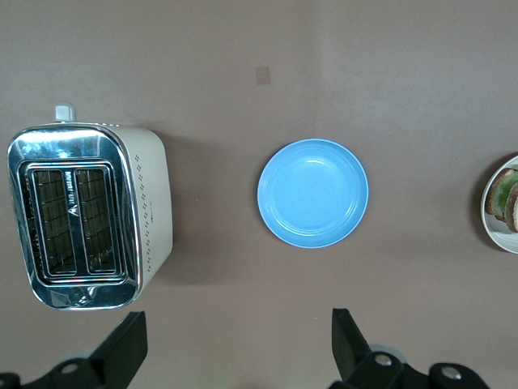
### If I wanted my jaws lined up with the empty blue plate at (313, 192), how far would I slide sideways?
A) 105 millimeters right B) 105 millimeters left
A

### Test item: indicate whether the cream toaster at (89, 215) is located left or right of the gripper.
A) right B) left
B

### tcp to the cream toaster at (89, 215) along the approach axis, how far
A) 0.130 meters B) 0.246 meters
B

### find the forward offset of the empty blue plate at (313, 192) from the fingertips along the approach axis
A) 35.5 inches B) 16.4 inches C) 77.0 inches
B

